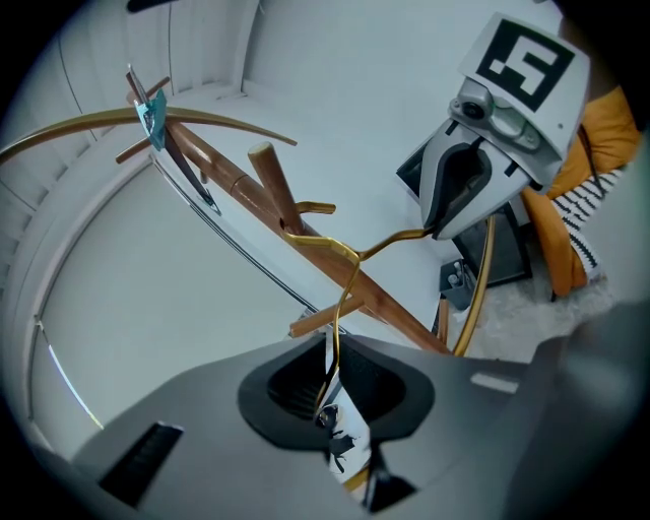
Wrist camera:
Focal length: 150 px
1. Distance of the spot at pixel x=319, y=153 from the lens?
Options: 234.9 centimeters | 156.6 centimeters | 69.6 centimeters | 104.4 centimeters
104.4 centimeters
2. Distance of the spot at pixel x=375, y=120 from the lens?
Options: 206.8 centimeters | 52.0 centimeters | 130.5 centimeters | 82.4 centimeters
82.4 centimeters
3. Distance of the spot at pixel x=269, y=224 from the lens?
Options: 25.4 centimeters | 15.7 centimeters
15.7 centimeters
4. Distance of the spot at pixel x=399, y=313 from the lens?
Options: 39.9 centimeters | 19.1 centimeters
19.1 centimeters
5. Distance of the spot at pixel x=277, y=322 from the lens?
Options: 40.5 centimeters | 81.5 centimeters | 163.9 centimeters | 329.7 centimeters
81.5 centimeters
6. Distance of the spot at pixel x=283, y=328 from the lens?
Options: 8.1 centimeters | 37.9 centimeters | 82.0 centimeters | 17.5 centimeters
82.0 centimeters
